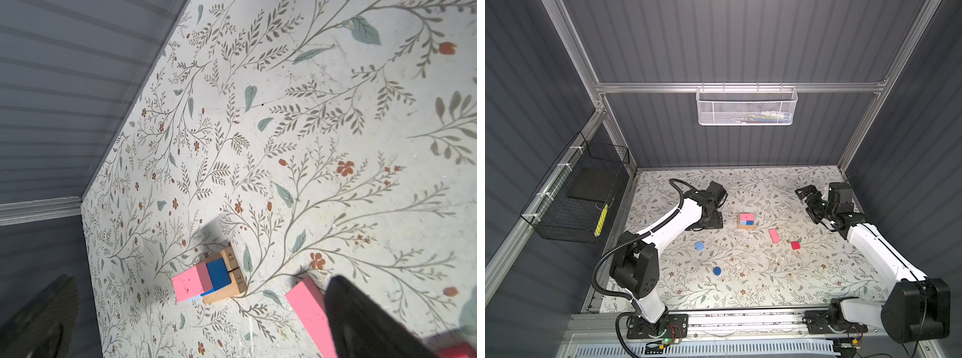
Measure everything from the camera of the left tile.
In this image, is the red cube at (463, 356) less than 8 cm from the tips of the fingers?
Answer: Nope
